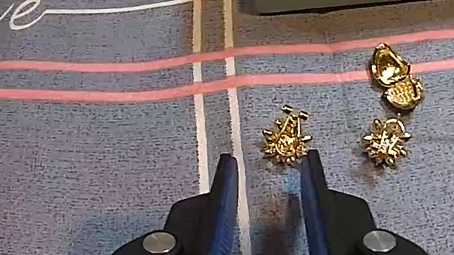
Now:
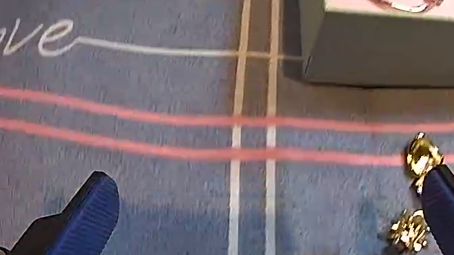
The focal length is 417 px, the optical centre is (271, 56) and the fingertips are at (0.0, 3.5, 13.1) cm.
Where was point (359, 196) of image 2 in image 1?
[327, 112]
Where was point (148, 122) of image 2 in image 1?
[114, 72]
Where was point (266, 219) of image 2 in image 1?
[233, 144]
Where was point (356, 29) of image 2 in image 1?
out of view
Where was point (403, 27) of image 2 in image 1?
out of view
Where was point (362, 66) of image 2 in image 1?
out of view
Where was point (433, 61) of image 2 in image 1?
out of view
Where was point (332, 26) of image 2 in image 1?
out of view
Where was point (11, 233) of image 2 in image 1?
out of view
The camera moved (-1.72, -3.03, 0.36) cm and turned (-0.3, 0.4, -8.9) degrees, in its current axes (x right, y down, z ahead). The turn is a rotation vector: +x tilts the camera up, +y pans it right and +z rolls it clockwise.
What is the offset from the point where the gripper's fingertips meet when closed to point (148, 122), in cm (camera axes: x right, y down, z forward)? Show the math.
Match in image 1: (114, 72)
Lens distortion: small
With the camera's turn undone = (114, 72) rotated by (0.3, -0.4, 8.9) degrees = (110, 45)
Shift in y = 45 - 122 = -77 px
Pixels from centre = 45 - 56 = -11 px
Depth = (focal length * move down - pixels from centre * move ahead) / shift = (417 * (-3.03) - (-11) * 0.36) / (-77) = (-1263.51 - (-3.96)) / (-77) = -1259.55 / (-77) = 16.4 cm
Right of the camera: about -5.0 cm
Down from the camera: about 2.7 cm
From the fingertips = (right, down, depth) - fingertips = (-5.0, 2.7, 16.4) - (0.0, 3.5, 13.1) = (-5.0, -0.8, 3.3) cm
Between the fingers? no
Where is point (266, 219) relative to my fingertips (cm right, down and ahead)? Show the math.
Match in image 1: (233, 144)
Lens distortion: too large to triangulate
Estimated depth: about 14.3 cm
Right of the camera: about -0.2 cm
Down from the camera: about 5.9 cm
From the fingertips = (right, down, depth) - fingertips = (-0.2, 5.9, 14.3) - (0.0, 3.5, 13.1) = (-0.2, 2.4, 1.2) cm
Between the fingers? no
